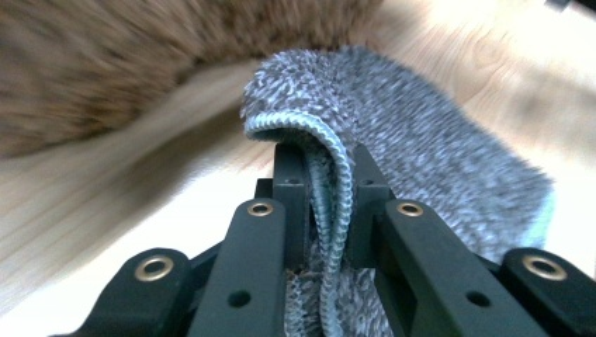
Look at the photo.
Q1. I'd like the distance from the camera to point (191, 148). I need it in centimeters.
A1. ~13.9 cm

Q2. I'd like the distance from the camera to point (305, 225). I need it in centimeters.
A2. ~8.8 cm

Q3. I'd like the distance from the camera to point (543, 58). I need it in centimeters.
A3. ~25.6 cm

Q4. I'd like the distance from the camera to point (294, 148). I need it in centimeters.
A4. ~10.2 cm

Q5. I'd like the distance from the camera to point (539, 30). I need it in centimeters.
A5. ~28.3 cm

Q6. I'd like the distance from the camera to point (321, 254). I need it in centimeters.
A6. ~9.4 cm

